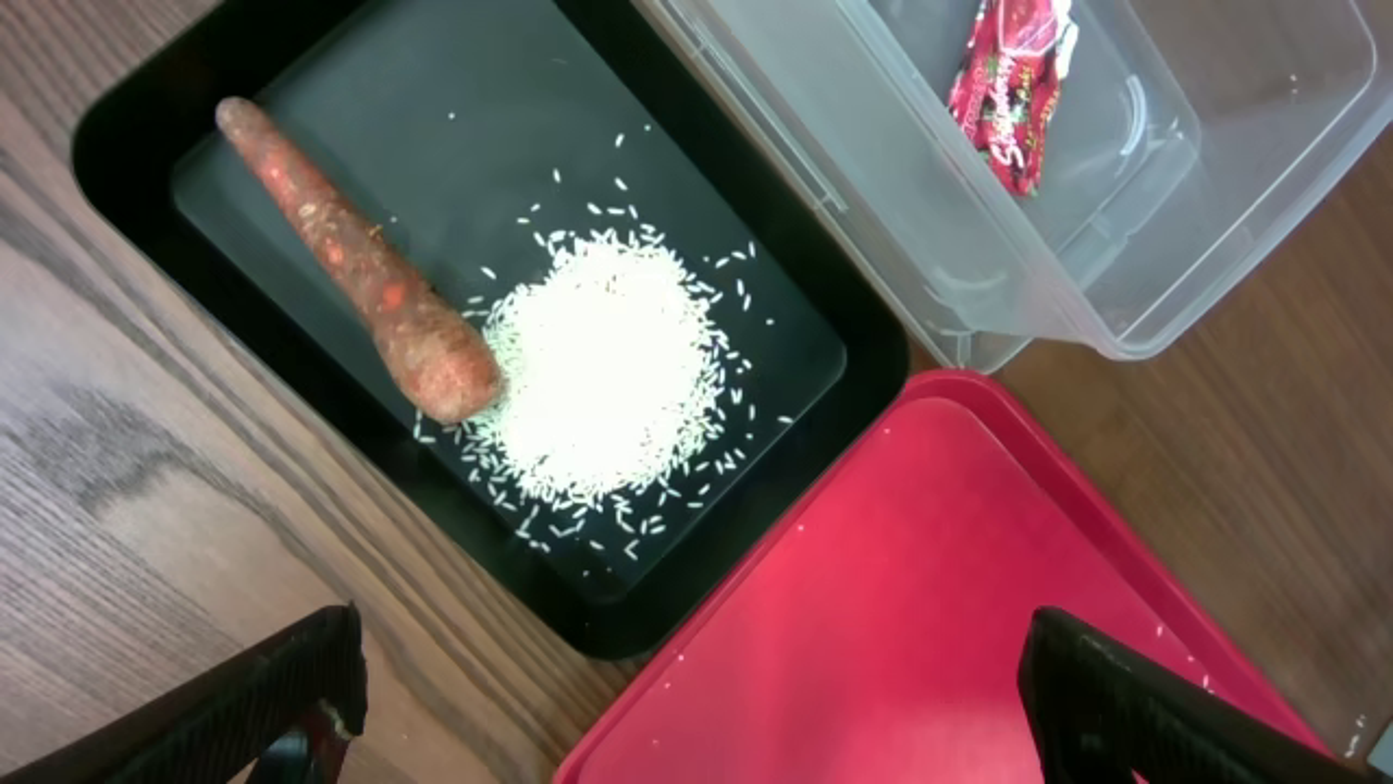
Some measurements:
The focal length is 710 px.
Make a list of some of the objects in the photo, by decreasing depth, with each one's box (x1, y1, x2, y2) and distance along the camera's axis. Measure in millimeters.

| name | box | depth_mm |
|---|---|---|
| clear plastic container | [644, 0, 1393, 370] | 346 |
| red plastic tray | [555, 372, 1319, 784] | 343 |
| red candy wrapper | [949, 0, 1077, 196] | 320 |
| white rice pile | [470, 229, 729, 507] | 304 |
| black tray | [72, 0, 908, 658] | 286 |
| orange carrot | [215, 98, 501, 425] | 255 |

